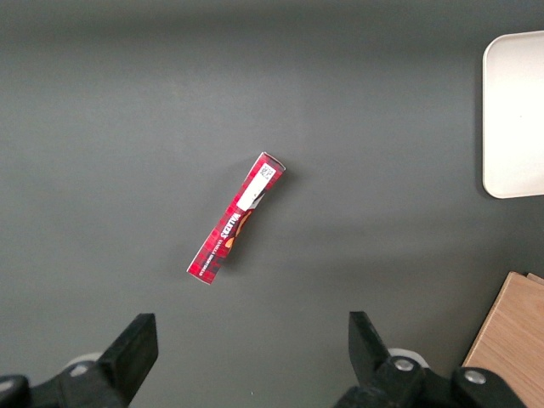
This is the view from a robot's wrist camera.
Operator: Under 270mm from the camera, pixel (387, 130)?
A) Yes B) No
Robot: B) No
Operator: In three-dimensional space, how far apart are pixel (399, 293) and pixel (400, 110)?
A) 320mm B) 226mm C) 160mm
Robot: A) 320mm
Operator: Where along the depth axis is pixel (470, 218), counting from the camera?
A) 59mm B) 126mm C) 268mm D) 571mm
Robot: D) 571mm
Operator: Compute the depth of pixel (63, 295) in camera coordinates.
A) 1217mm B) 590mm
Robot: B) 590mm
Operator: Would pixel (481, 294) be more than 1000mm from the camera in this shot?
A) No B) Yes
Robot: A) No
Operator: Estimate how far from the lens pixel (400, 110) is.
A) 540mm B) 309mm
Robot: A) 540mm
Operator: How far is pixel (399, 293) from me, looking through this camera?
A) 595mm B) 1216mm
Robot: A) 595mm
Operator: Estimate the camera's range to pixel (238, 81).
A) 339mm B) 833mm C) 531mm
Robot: C) 531mm
